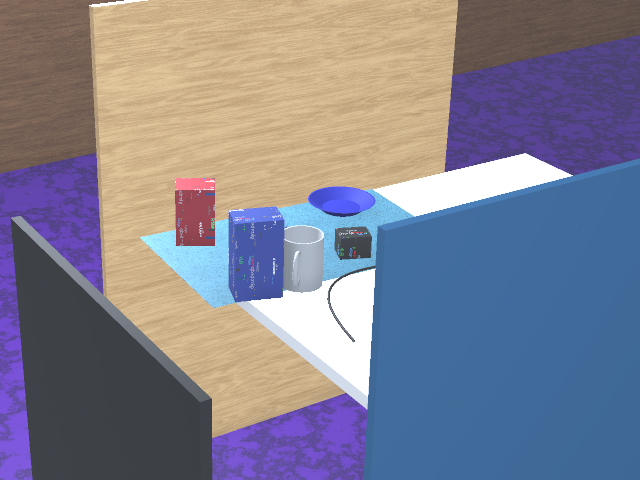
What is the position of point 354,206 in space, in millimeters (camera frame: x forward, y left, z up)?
(2789, -78, 76)

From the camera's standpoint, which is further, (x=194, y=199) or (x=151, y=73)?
(x=151, y=73)

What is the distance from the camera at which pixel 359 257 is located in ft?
8.38

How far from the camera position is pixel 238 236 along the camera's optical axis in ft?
7.57

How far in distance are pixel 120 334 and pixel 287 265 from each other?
454 mm

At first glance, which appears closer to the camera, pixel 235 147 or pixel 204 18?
pixel 204 18

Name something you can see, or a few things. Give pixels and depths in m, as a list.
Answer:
- mug [303,258]: 2.379 m
- plate [341,200]: 2.817 m

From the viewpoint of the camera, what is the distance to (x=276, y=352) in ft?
11.00

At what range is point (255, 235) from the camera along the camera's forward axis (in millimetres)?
2317

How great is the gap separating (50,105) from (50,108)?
1.3 centimetres

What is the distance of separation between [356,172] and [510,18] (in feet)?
11.26

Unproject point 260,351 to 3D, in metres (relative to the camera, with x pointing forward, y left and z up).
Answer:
(3.320, 0.160, -0.300)

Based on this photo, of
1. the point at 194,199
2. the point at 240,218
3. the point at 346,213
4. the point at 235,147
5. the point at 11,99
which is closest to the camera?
the point at 240,218

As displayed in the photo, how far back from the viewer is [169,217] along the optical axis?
9.812 feet

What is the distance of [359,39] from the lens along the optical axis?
3.11 metres

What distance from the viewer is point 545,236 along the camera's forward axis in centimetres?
213.3

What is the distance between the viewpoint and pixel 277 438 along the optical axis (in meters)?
3.35

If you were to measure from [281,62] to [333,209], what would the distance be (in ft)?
1.48
